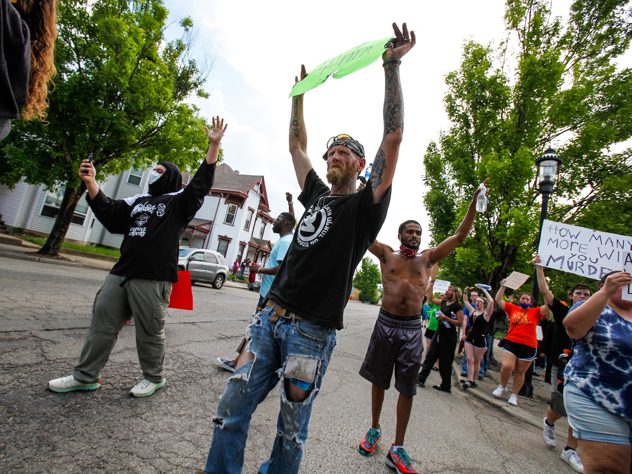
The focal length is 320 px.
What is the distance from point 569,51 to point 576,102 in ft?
8.80

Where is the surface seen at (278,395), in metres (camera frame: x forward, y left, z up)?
(3.77, 0.45, -1.85)

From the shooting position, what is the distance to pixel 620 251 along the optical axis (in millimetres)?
3186

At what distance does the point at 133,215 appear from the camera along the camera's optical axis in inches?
120

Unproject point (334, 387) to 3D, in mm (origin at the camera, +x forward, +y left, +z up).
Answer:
(4629, -256, -2145)

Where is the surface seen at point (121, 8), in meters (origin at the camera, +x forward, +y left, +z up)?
(13.16, 8.12, 9.52)

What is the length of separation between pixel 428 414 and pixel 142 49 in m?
16.2

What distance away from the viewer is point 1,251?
1069 centimetres

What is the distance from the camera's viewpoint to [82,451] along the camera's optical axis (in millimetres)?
1912

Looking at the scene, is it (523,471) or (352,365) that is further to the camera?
(352,365)

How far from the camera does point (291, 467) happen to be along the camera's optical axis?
154 cm

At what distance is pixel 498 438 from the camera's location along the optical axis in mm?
4160

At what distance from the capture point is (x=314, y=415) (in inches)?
134

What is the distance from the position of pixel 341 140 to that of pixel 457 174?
1226cm

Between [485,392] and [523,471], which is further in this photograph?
[485,392]

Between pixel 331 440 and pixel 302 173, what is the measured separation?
2372mm

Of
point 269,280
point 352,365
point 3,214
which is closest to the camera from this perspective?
point 269,280

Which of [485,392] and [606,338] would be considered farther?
[485,392]

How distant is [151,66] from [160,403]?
14.5 m

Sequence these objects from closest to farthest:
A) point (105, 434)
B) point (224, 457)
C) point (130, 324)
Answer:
point (224, 457) < point (105, 434) < point (130, 324)

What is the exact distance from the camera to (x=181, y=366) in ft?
12.5

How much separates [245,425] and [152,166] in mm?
20807

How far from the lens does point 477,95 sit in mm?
12007
